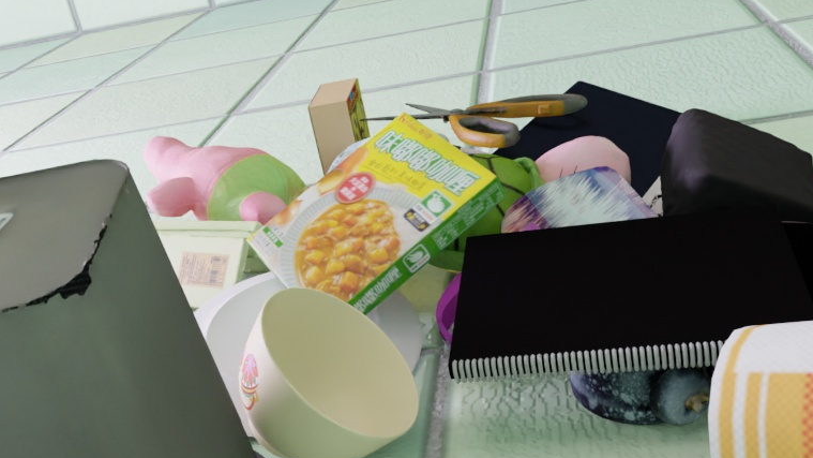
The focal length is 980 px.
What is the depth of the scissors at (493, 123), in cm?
94.1
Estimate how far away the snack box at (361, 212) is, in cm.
75.2
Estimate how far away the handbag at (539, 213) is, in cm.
70.9
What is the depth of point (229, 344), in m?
0.72
